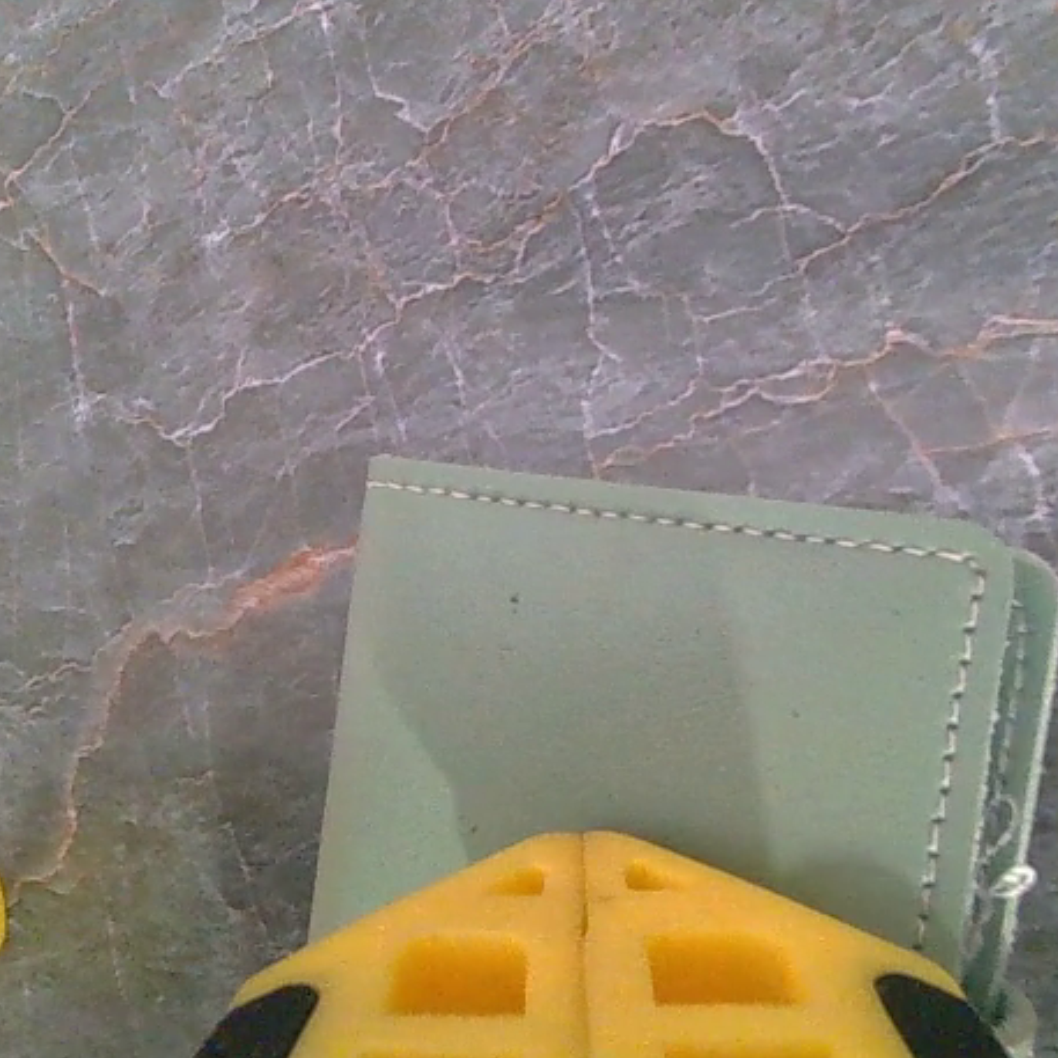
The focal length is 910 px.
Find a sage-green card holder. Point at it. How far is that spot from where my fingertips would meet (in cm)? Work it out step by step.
Where the fingertips would meet: at (591, 877), depth ~ 9.3 cm
Sage-green card holder: at (788, 693), depth ~ 8.6 cm
Forward = object depth - fingertip depth = 8.6 - 9.3 = -0.7 cm
Right of the fingertips ~ 1.9 cm
Down from the fingertips ~ -2.0 cm
Straight-line distance = sqrt(forward**2 + right**2 + down**2) = sqrt((-0.7)**2 + 1.9**2 + (-2.0)**2) = 2.8 cm
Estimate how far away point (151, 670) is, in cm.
13.5
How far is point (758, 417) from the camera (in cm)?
9.9
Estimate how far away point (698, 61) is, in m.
0.10
